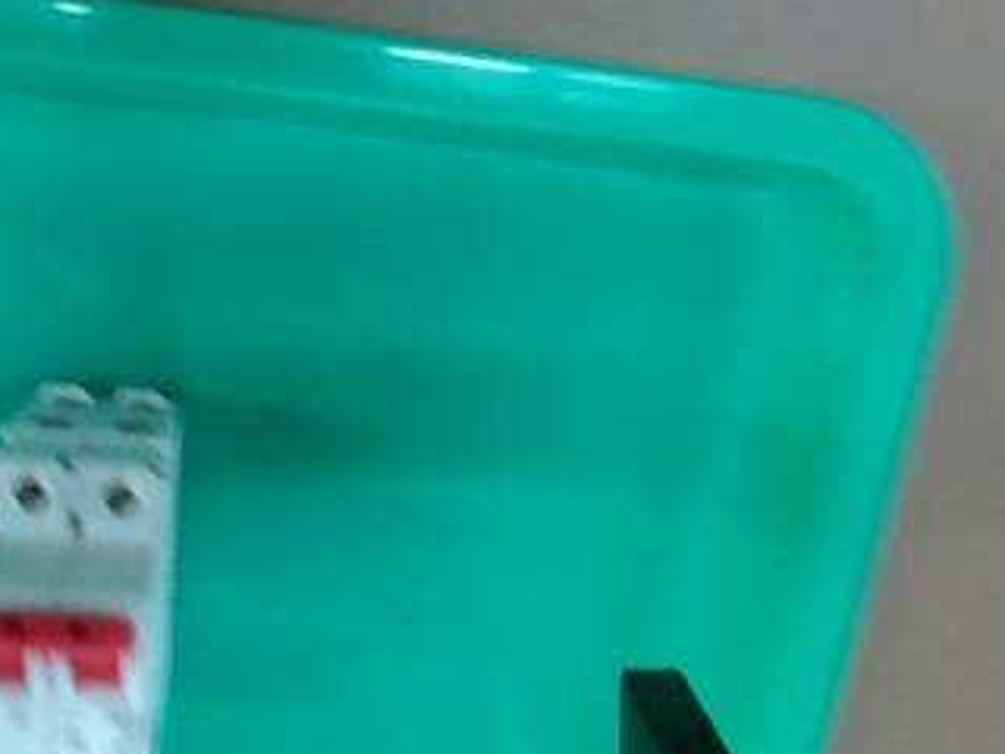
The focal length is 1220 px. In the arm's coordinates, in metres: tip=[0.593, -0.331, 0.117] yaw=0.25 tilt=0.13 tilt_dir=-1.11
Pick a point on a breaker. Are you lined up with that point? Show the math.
Breaker: pixel (61, 648)
Going straight down, the gripper lands at: (276, 386)
Error right in the picture: about -0.038 m
Error up in the picture: about -0.025 m
Picture right, in the arm's axes = (cos(yaw), sin(yaw)) = (cos(0.25), sin(0.25)) = (0.969, 0.247)
Picture up, in the arm's axes = (-sin(yaw), cos(yaw)) = (-0.247, 0.969)
Move = error right * picture right + error up * picture up = -0.038 * (0.969, 0.247) + (-0.025) * (-0.247, 0.969) = (-0.031, -0.034) m
New position = tip + move = (0.593, -0.331) + (-0.031, -0.034) = (0.562, -0.365) m
Length of the move = sqrt((-0.031)^2 + (-0.034)^2) = 0.046 m
Lined up (within 0.02 m)? 0.046 >= 0.02, so no
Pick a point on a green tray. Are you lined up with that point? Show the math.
Green tray: pixel (541, 350)
Going straight down, the gripper lands at: (276, 386)
Error right in the picture: about 0.062 m
Error up in the picture: about 0.008 m
Picture right, in the arm's axes = (cos(yaw), sin(yaw)) = (cos(0.25), sin(0.25)) = (0.969, 0.247)
Picture up, in the arm's axes = (-sin(yaw), cos(yaw)) = (-0.247, 0.969)
Move = error right * picture right + error up * picture up = 0.062 * (0.969, 0.247) + 0.008 * (-0.247, 0.969) = (0.058, 0.023) m
New position = tip + move = (0.593, -0.331) + (0.058, 0.023) = (0.651, -0.308) m
Length of the move = sqrt(0.058^2 + 0.023^2) = 0.062 m
Lined up (within 0.02 m)? 0.062 >= 0.02, so no
